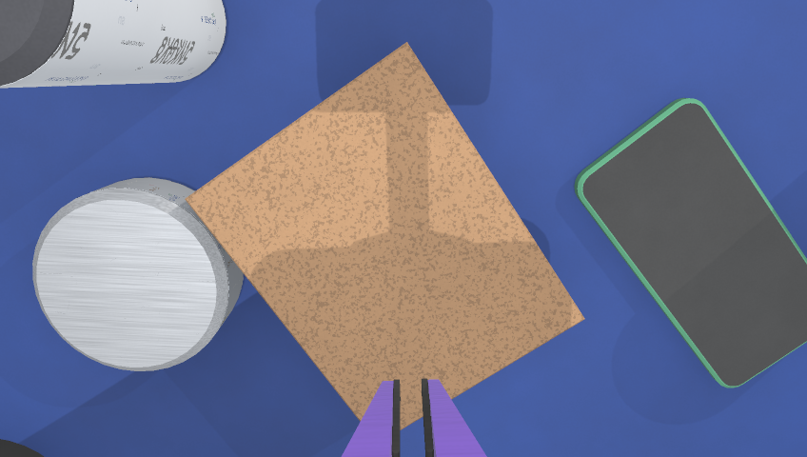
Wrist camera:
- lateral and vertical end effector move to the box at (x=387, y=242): left by 8 millimeters, up by 24 millimeters
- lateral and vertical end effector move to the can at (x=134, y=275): left by 118 millimeters, up by 6 millimeters
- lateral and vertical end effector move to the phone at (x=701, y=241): right by 140 millimeters, up by 12 millimeters
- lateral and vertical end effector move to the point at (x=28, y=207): left by 181 millimeters, up by 28 millimeters
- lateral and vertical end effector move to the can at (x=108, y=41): left by 82 millimeters, up by 99 millimeters
